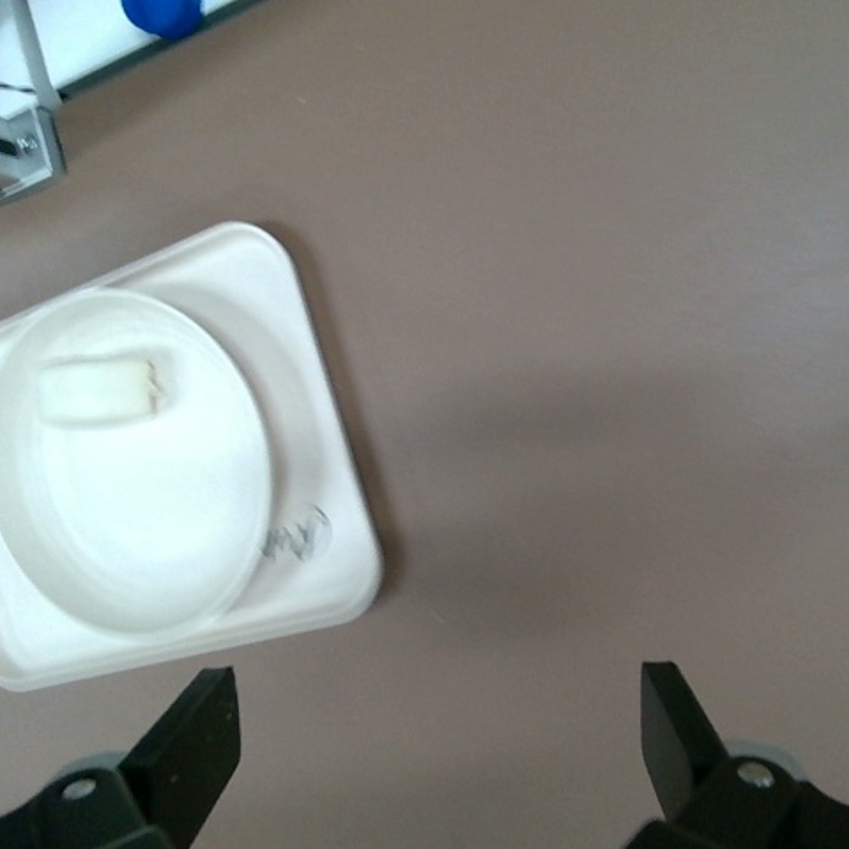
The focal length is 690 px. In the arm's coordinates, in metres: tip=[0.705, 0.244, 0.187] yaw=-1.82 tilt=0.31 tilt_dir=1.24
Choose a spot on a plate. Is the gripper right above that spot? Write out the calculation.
Plate: at (128, 515)
Where the gripper would land: (572, 512)
Error right in the image ≈ -0.272 m
Error up in the image ≈ -0.014 m
Image right, in the arm's axes = (cos(yaw), sin(yaw)) = (cos(-1.82), sin(-1.82)) = (-0.247, -0.969)
Image up, in the arm's axes = (-sin(yaw), cos(yaw)) = (0.969, -0.247)
Move = error right × image right + error up × image up = -0.272 × (-0.247, -0.969) + (-0.014) × (0.969, -0.247) = (0.054, 0.267) m
New position = tip + move = (0.705, 0.244) + (0.054, 0.267) = (0.759, 0.511) m
Distance to move = √(0.054² + 0.267²) = 0.272 m
Lined up (within 0.02 m)? 0.272 ≥ 0.02, so no
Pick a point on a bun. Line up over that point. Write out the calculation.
Bun: at (94, 391)
Where the gripper would land: (572, 512)
Error right in the image ≈ -0.261 m
Error up in the image ≈ 0.063 m
Image right, in the arm's axes = (cos(yaw), sin(yaw)) = (cos(-1.82), sin(-1.82)) = (-0.247, -0.969)
Image up, in the arm's axes = (-sin(yaw), cos(yaw)) = (0.969, -0.247)
Move = error right × image right + error up × image up = -0.261 × (-0.247, -0.969) + 0.063 × (0.969, -0.247) = (0.126, 0.237) m
New position = tip + move = (0.705, 0.244) + (0.126, 0.237) = (0.831, 0.481) m
Distance to move = √(0.126² + 0.237²) = 0.268 m
Lined up already (within 0.02 m)? 0.268 ≥ 0.02, so no
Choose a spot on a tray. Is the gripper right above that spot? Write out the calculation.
Tray: at (321, 374)
Where the gripper would land: (572, 512)
Error right in the image ≈ -0.133 m
Error up in the image ≈ 0.070 m
Image right, in the arm's axes = (cos(yaw), sin(yaw)) = (cos(-1.82), sin(-1.82)) = (-0.247, -0.969)
Image up, in the arm's axes = (-sin(yaw), cos(yaw)) = (0.969, -0.247)
Move = error right × image right + error up × image up = -0.133 × (-0.247, -0.969) + 0.070 × (0.969, -0.247) = (0.101, 0.112) m
New position = tip + move = (0.705, 0.244) + (0.101, 0.112) = (0.806, 0.356) m
Distance to move = √(0.101² + 0.112²) = 0.151 m
Lined up (within 0.02 m)? 0.151 ≥ 0.02, so no
